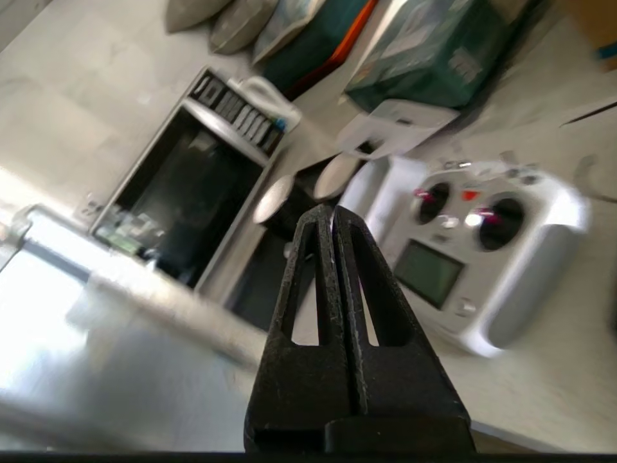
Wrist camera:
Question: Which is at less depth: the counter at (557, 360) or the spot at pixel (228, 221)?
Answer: The counter at (557, 360) is nearer.

